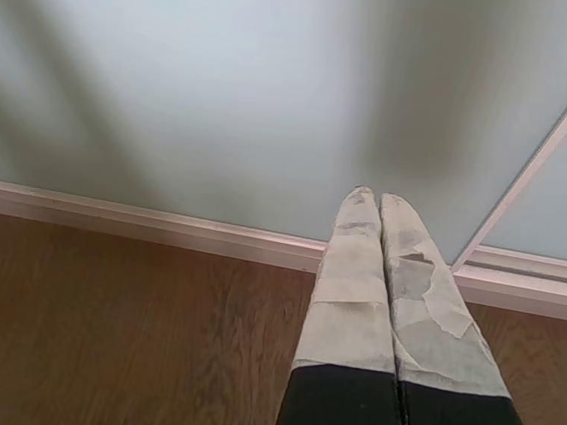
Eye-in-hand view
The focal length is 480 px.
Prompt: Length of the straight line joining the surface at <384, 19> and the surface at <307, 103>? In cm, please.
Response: 12.6 cm.

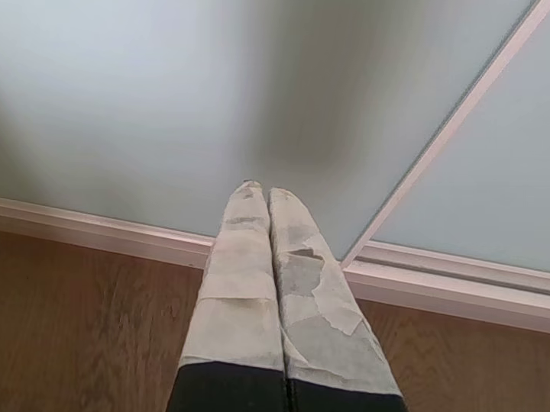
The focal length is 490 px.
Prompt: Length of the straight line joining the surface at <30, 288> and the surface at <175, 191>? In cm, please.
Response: 32.5 cm.

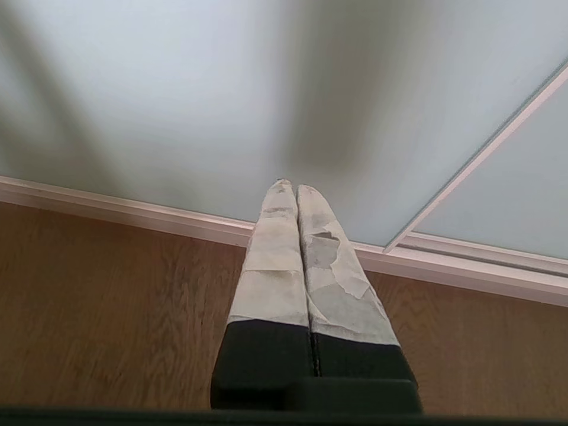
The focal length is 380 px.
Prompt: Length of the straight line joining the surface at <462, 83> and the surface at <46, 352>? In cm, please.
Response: 73.5 cm.

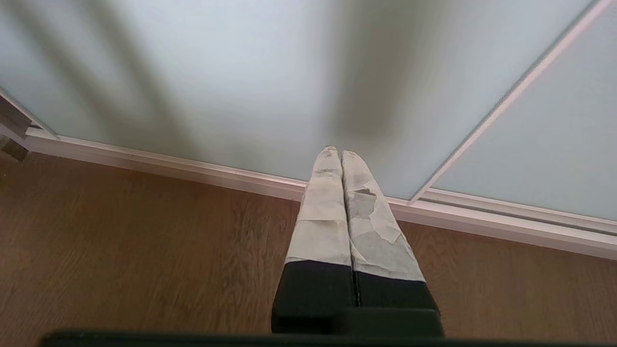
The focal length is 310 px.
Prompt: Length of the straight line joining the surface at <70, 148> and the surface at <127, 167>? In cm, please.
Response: 14.3 cm.

